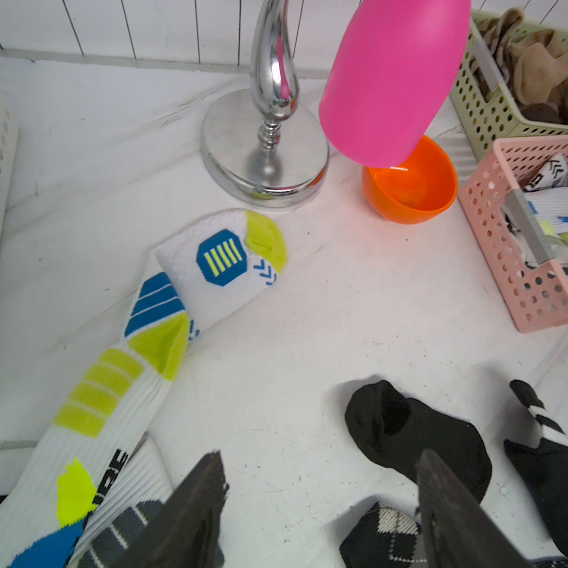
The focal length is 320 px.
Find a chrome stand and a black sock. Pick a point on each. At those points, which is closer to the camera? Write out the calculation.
Chrome stand: at (266, 162), depth ≈ 34.8 cm
Black sock: at (395, 427), depth ≈ 27.7 cm
Comparison: 27.7 < 34.8
Answer: black sock
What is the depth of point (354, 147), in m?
0.23
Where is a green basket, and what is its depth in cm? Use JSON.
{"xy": [493, 119], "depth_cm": 43.7}
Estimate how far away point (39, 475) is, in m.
0.20
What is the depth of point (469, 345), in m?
0.35
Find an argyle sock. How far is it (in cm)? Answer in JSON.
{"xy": [30, 533], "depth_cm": 18.9}
